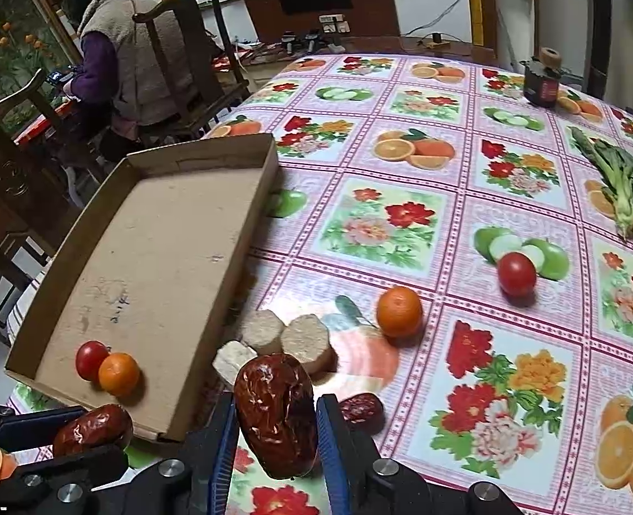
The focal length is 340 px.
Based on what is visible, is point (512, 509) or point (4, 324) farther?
point (4, 324)

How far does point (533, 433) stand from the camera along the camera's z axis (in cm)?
15.9

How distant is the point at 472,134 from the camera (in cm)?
36.3

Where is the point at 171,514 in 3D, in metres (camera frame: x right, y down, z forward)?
(-0.031, 0.055, 0.054)

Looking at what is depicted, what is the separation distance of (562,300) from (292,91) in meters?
0.461

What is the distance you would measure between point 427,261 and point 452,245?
28mm

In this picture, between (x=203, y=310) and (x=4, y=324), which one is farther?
(x=4, y=324)

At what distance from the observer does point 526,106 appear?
1.321ft

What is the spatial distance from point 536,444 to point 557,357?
2.45 inches

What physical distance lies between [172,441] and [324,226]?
0.209 m

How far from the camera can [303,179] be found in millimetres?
350

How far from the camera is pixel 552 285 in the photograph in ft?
0.723

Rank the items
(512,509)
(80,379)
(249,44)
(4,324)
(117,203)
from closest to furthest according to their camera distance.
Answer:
(512,509) → (80,379) → (117,203) → (4,324) → (249,44)

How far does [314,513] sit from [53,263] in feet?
1.100

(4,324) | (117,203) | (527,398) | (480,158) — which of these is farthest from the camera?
(4,324)

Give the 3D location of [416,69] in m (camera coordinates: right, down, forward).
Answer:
(0.172, -0.317, 0.497)

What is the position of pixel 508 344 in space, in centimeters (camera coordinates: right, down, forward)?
(13.2, 5.3, 20.1)

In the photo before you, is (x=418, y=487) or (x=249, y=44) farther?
(x=249, y=44)

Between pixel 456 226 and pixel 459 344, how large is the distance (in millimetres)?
109

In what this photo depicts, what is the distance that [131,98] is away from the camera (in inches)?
43.54

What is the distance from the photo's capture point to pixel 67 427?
0.377ft

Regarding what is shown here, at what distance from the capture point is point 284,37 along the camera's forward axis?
1.997 metres

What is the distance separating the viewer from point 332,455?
83 mm
